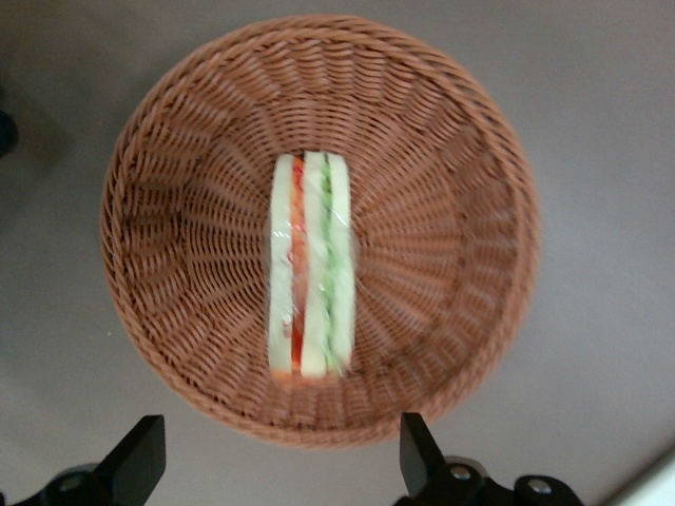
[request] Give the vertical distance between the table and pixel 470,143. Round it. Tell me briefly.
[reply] It's 4 cm up.
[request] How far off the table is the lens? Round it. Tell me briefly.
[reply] It's 32 cm up.
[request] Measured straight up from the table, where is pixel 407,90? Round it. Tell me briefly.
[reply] It's 4 cm up.
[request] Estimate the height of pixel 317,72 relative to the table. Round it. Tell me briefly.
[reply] Its height is 3 cm.
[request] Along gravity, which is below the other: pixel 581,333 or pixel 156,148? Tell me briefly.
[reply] It's pixel 581,333.
